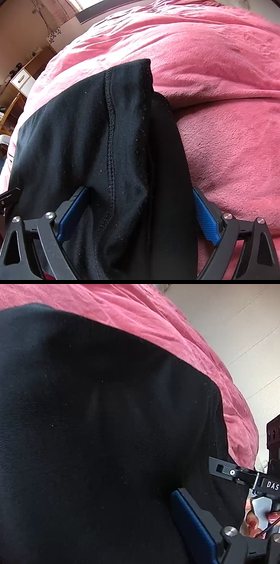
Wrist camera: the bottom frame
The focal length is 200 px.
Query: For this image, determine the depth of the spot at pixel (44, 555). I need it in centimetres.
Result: 5.6 cm
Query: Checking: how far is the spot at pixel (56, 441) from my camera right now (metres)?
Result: 0.080 m
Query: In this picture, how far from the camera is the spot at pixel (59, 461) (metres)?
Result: 0.077 m
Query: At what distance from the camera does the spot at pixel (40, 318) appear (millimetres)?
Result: 89 mm
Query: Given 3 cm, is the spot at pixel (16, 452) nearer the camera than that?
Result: nope
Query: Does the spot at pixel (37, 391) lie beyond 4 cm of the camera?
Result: yep
